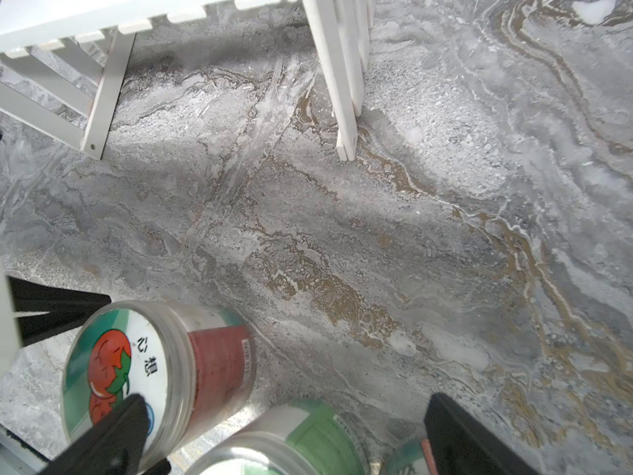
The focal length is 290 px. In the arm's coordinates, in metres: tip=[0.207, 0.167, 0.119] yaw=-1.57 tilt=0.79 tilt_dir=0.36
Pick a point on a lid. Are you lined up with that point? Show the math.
Lid: at (117, 364)
Spot straight below the gripper: (346, 369)
Gap right in the image ≈ -0.108 m
Gap up in the image ≈ 0.007 m
Image right, in the arm's axes = (cos(yaw), sin(yaw)) = (cos(-1.57), sin(-1.57)) = (0.001, -1.000)
Image up, in the arm's axes = (-sin(yaw), cos(yaw)) = (1.000, 0.001)
Move = gap right · image right + gap up · image up = -0.108 · (0.001, -1.000) + 0.007 · (1.000, 0.001) = (0.007, 0.108) m
New position = tip + move = (0.207, 0.167) + (0.007, 0.108) = (0.214, 0.275) m
Distance to move = √(0.007² + 0.108²) = 0.108 m
Lined up (within 0.02 m)? 0.108 ≥ 0.02, so no
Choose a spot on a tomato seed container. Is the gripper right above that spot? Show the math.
Tomato seed container: at (169, 352)
Spot straight below the gripper: (346, 369)
Gap right in the image ≈ -0.076 m
Gap up in the image ≈ 0.013 m
Image right, in the arm's axes = (cos(yaw), sin(yaw)) = (cos(-1.57), sin(-1.57)) = (0.001, -1.000)
Image up, in the arm's axes = (-sin(yaw), cos(yaw)) = (1.000, 0.001)
Move = gap right · image right + gap up · image up = -0.076 · (0.001, -1.000) + 0.013 · (1.000, 0.001) = (0.013, 0.076) m
New position = tip + move = (0.207, 0.167) + (0.013, 0.076) = (0.220, 0.243) m
Distance to move = √(0.013² + 0.076²) = 0.077 m
Lined up (within 0.02 m)? 0.077 ≥ 0.02, so no
